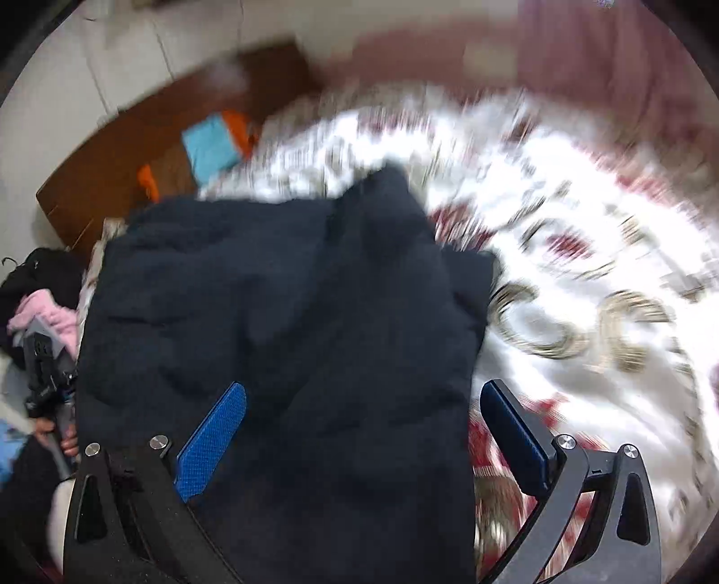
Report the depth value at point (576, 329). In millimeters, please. 118 millimeters
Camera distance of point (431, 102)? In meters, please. 0.603 meters
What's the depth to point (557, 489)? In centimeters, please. 4.1 centimeters
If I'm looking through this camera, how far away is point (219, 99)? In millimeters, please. 837 millimeters
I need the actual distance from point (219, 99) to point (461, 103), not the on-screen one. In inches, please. 39.0 inches
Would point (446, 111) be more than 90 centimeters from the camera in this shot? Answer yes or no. no
